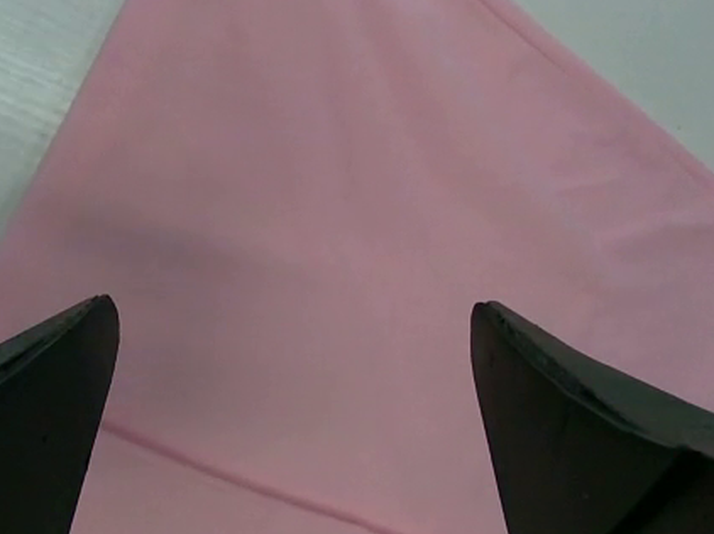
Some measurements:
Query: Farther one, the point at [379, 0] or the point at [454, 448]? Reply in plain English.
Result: Ranking the point at [379, 0] and the point at [454, 448] by depth, the farther comes out as the point at [454, 448].
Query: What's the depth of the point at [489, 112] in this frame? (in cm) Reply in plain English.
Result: In camera coordinates, the point at [489, 112] has a depth of 31.8cm.
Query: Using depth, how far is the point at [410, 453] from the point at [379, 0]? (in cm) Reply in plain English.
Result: The Euclidean distance from the point at [410, 453] to the point at [379, 0] measures 21.1cm.
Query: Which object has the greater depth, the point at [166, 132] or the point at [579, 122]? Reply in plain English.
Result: Of the point at [166, 132] and the point at [579, 122], the one farther from the camera is the point at [579, 122].
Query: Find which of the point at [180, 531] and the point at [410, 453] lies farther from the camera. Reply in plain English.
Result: Seen from the camera, of the point at [180, 531] and the point at [410, 453] the further one is the point at [410, 453].
